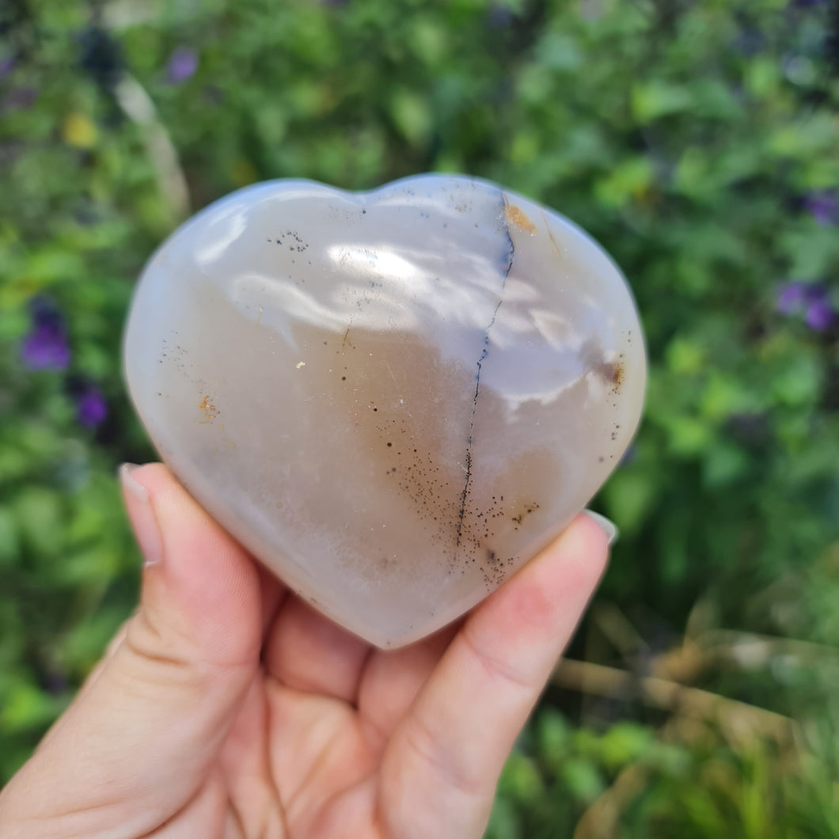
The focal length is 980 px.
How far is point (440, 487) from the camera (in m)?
0.31
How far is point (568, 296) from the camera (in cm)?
31.5
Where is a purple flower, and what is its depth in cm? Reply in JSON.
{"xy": [45, 337], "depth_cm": 43.4}
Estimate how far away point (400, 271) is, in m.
0.31
